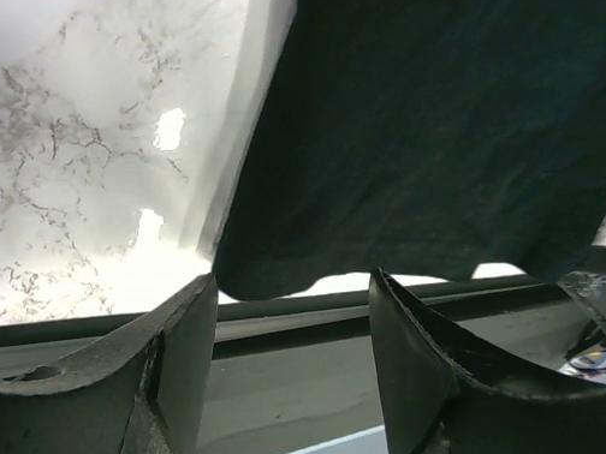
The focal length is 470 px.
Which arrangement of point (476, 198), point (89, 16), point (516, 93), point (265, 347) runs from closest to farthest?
point (89, 16), point (516, 93), point (476, 198), point (265, 347)

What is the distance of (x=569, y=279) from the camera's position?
0.264 m

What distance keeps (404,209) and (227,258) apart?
72 mm

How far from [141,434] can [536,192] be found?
19.9cm

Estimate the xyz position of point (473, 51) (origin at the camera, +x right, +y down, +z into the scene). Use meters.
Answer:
(0.054, -0.056, 0.150)

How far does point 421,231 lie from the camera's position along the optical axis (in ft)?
0.653

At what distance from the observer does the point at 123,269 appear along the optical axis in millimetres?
157

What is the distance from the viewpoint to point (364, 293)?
0.235 meters

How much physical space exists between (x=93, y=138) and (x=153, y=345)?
6.3cm

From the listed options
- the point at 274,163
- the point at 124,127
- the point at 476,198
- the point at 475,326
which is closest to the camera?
the point at 124,127

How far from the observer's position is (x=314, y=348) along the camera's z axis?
24.3cm

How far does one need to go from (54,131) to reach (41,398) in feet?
0.289

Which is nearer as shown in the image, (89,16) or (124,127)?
(89,16)

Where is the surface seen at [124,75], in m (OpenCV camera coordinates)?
(-0.045, -0.038, 0.116)

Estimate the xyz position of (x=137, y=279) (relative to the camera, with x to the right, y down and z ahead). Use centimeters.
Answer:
(-5.8, 1.8, 16.3)

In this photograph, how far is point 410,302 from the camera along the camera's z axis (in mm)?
117

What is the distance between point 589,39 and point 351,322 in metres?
0.164

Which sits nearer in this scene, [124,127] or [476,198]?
[124,127]

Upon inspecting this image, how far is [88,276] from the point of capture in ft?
0.501

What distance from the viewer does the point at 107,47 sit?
110 millimetres

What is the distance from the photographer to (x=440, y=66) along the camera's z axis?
5.87 inches

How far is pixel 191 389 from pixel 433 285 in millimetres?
174

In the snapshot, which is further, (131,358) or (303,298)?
(303,298)
